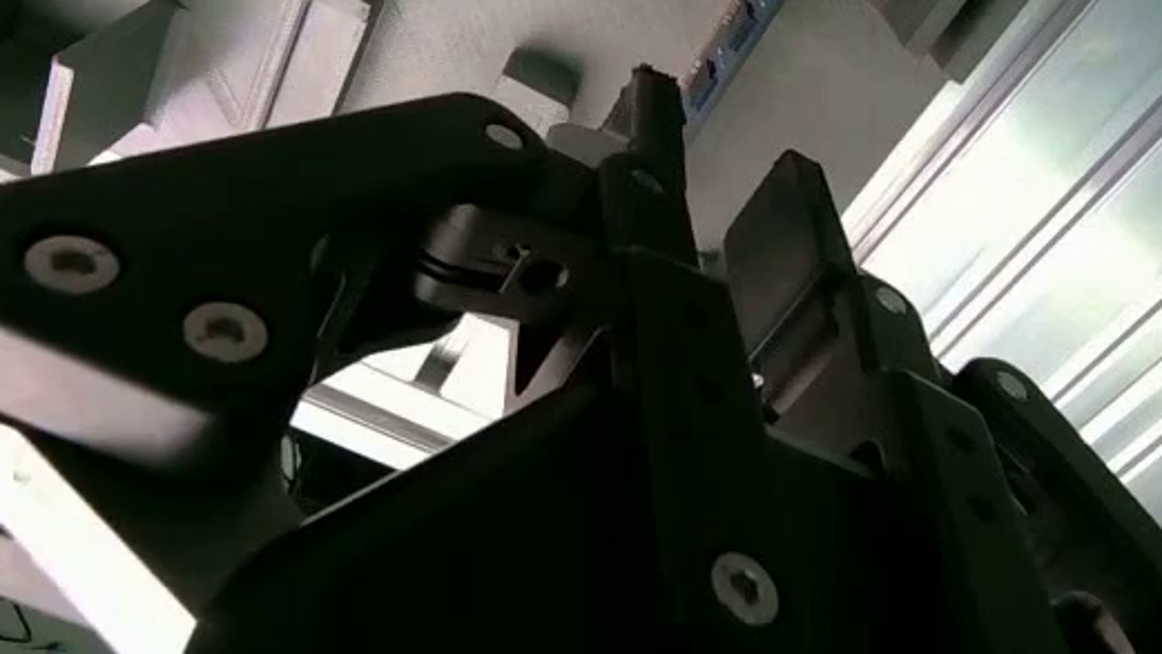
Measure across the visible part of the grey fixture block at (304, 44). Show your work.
Actual size ~ 1.8 cm
Opposite edges: (275, 32), (355, 66)
Size in the image = sqrt((355 - 275)**2 + (66 - 32)**2) = 87 px
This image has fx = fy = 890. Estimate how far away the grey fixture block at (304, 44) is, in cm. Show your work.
Depth = focal length * actual size / size in the image = 890 * 1.8 / 87 = 18.4 cm
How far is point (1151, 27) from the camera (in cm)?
20.1
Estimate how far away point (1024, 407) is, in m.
0.120
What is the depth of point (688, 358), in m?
0.089
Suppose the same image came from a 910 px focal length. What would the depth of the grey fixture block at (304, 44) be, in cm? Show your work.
Depth = focal length * actual size / size in the image = 910 * 1.8 / 87 = 18.8 cm
